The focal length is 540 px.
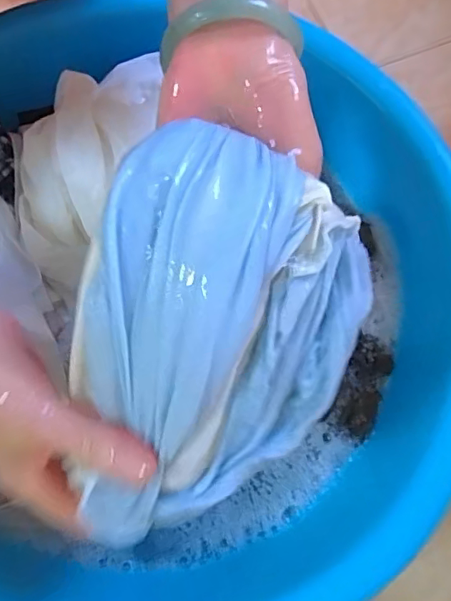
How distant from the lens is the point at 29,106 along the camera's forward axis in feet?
1.383

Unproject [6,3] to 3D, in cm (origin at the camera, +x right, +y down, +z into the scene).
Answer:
(-27.0, -36.4, 61.5)

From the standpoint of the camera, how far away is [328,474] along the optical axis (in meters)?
0.445

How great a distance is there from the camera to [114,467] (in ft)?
0.760

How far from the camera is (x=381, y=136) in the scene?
436 millimetres

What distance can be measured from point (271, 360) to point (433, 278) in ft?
0.804

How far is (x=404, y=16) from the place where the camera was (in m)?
0.638

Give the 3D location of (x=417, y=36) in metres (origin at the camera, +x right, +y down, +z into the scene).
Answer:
(0.219, -0.313, 0.639)

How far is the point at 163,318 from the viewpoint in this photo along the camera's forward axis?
8.12 inches

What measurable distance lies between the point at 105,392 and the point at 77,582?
235 millimetres

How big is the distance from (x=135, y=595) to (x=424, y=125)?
41.2 cm

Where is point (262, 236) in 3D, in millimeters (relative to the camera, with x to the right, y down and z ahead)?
(12, -24, 197)

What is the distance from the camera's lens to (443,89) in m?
0.638

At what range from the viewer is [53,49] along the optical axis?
415 mm

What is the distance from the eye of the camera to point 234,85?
24.1 centimetres
